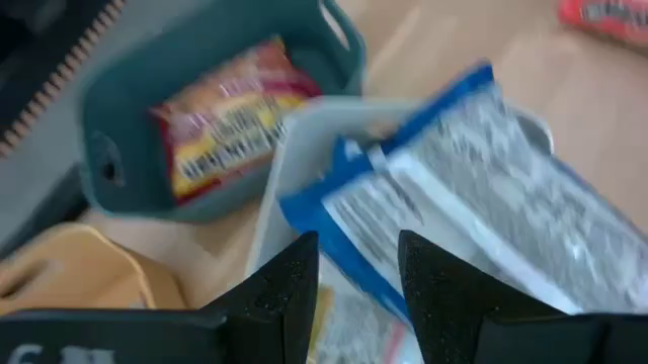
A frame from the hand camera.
Input: Find the distance between the spot at (611, 130) and the camera.
(a) 0.15 metres
(b) 0.23 metres
Output: (b) 0.23 metres
Input: Along the viewing direction, how far away is the spot at (244, 152)?
(a) 0.02 metres
(b) 0.11 metres
(c) 0.24 metres
(d) 0.05 metres
Output: (c) 0.24 metres
Input: Farther one, the spot at (168, 38) or the spot at (9, 93)?
(a) the spot at (168, 38)
(b) the spot at (9, 93)
Output: (b) the spot at (9, 93)
Input: need distance the spot at (180, 244) to the spot at (611, 130)
(a) 0.34 metres
(b) 0.13 metres
(c) 0.08 metres
(d) 0.21 metres
Output: (a) 0.34 metres
